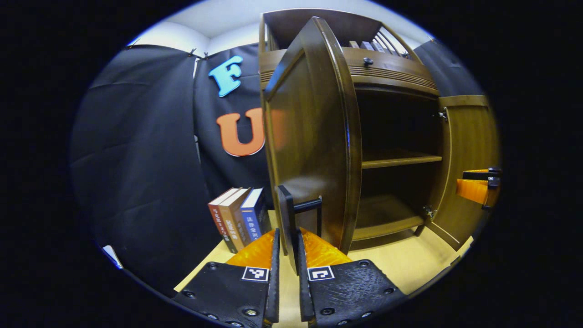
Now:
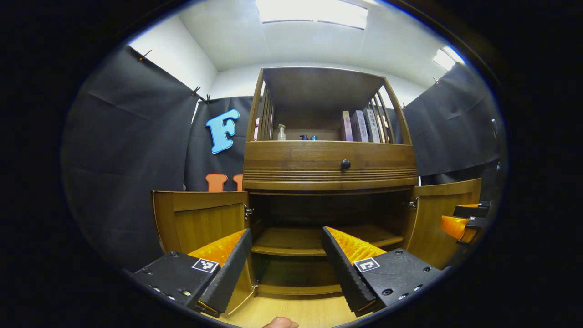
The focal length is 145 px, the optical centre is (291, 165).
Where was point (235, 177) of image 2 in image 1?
[247, 113]
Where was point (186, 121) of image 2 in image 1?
[188, 77]
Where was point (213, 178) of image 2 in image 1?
[225, 119]
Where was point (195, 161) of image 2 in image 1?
[203, 109]
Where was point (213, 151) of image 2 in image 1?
[220, 95]
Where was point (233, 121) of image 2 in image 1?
[237, 65]
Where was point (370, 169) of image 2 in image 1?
[393, 71]
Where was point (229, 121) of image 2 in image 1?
[233, 65]
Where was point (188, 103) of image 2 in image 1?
[186, 62]
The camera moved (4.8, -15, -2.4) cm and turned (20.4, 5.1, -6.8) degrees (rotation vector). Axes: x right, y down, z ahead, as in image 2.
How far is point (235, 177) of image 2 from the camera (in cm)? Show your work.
Match in image 1: (247, 113)
Lens distortion: too large to triangulate
Depth ~ 75.5 cm
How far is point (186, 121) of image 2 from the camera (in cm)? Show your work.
Match in image 1: (188, 77)
Lens distortion: too large to triangulate
Depth ~ 71.9 cm
